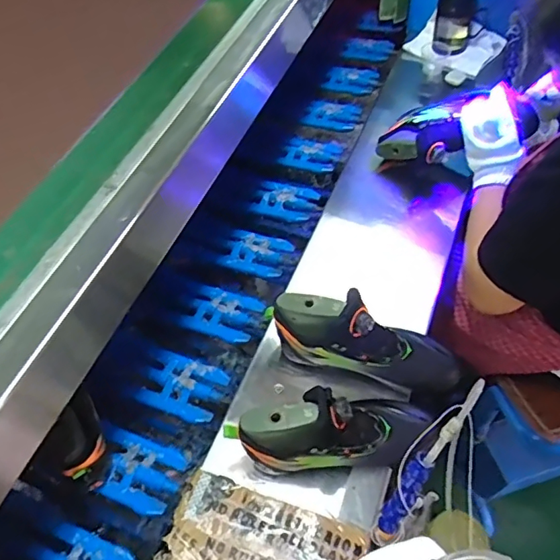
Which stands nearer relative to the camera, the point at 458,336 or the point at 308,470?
the point at 308,470

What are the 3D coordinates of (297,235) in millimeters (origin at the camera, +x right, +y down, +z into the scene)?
(43, -109, 1271)

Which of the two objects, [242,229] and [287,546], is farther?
[242,229]

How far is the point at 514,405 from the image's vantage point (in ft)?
3.318

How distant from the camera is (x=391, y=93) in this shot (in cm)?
144.5

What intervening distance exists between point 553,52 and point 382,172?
402mm

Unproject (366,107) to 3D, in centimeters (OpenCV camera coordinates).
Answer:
(22.4, -44.5, 135.6)

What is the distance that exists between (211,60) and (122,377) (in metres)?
0.490

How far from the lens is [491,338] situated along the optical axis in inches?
36.63

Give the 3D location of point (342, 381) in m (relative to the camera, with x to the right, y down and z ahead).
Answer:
(0.094, 0.152, 0.797)

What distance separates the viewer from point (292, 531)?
66.4cm

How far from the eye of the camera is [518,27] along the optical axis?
46.10 inches

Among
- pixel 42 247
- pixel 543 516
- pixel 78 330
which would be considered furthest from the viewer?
pixel 543 516

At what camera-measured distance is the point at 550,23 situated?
2.402 feet

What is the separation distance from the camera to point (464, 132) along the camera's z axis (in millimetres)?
945

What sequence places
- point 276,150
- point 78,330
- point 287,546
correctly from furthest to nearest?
1. point 276,150
2. point 78,330
3. point 287,546

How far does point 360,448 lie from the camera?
0.657 m

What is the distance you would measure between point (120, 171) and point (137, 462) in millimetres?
439

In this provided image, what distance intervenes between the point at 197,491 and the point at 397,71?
112.9 cm

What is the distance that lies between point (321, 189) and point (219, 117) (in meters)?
0.377

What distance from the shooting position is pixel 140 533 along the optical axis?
0.887 m

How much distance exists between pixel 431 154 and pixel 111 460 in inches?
28.57

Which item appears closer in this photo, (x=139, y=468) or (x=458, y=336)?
(x=139, y=468)
